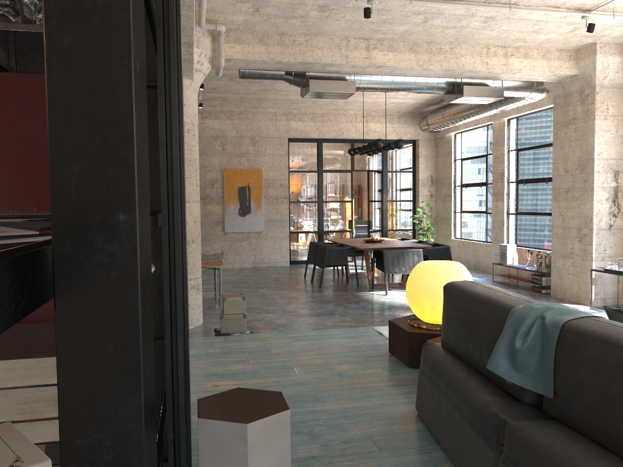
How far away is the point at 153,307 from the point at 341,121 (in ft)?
38.1

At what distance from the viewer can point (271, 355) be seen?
3.80 metres

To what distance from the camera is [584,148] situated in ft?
25.5

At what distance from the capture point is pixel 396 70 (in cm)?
736

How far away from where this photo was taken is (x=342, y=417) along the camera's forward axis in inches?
106

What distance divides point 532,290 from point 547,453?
8.11 meters

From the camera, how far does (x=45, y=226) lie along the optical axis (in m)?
0.57

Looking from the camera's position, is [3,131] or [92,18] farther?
[3,131]

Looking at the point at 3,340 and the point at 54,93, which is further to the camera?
the point at 3,340

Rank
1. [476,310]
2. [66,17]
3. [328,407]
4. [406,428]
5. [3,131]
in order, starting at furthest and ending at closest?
[328,407]
[406,428]
[476,310]
[3,131]
[66,17]

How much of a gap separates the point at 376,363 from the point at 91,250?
346 cm

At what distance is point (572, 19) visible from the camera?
6.38 metres

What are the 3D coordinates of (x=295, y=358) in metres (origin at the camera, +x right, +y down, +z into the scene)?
(-0.11, 0.86, 3.72)

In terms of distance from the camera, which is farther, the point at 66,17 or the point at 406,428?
the point at 406,428

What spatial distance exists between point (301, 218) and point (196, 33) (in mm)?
7498

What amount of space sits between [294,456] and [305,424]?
0.33 meters

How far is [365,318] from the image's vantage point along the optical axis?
7.06 metres

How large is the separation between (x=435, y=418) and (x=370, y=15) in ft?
14.4

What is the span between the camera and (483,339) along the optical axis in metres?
2.11

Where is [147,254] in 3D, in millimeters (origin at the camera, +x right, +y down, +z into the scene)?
(-96, 12, 316)

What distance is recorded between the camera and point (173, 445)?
1214mm

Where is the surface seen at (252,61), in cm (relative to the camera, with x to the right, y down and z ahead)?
(-74, -218, 683)

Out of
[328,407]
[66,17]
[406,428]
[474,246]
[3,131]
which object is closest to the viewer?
[66,17]
